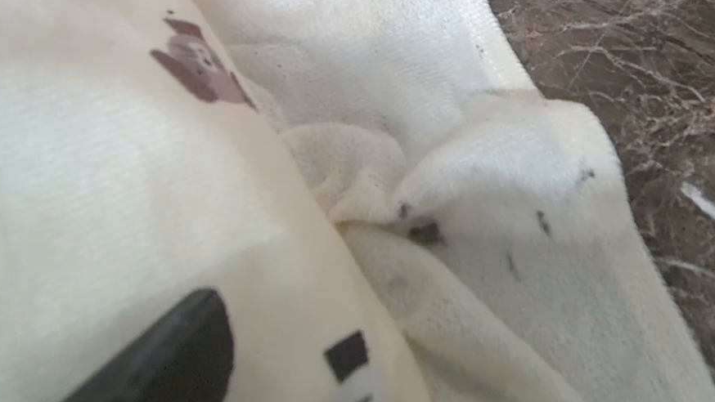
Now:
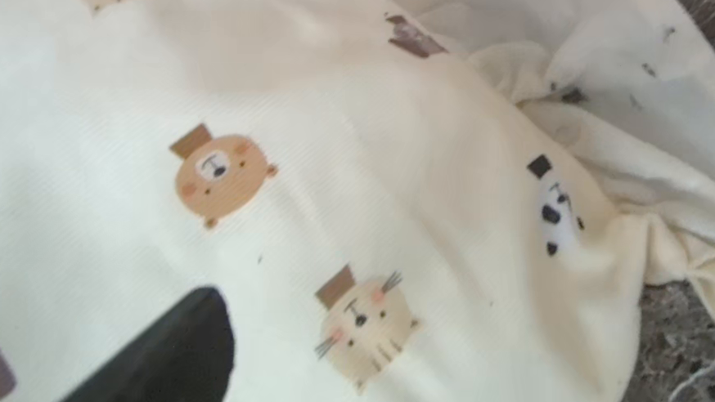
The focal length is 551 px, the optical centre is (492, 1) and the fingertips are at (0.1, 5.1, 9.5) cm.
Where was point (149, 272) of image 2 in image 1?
out of view
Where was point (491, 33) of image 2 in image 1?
[332, 104]
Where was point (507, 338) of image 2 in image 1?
out of view
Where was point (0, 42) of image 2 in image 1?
out of view
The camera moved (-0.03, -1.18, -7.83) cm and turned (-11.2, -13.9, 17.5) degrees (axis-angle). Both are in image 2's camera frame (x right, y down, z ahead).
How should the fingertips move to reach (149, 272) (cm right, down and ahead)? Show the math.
In image 1: out of view, so can't triangulate
Estimated depth ~ 16.3 cm
Right of the camera ~ -10.2 cm
Down from the camera ~ 7.5 cm
From the fingertips = (right, down, depth) - fingertips = (-10.2, 7.5, 16.3) - (0.1, 5.1, 9.5) = (-10.3, 2.4, 6.8) cm
Between the fingers? no
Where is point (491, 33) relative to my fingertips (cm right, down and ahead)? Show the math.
In image 1: (332, 104)
Lens distortion: small, but non-square pixels can throw off triangulation
Estimated depth ~ 27.8 cm
Right of the camera = (x - centre x) * depth / focal length = (491 - 492) * 27.8 / 551 = -0.1 cm
Down from the camera = (y - centre y) * depth / focal length = (33 - 1) * 27.8 / 551 = 1.6 cm
From the fingertips = (right, down, depth) - fingertips = (-0.1, 1.6, 27.8) - (0.1, 5.1, 9.5) = (-0.2, -3.5, 18.3) cm
Between the fingers? no
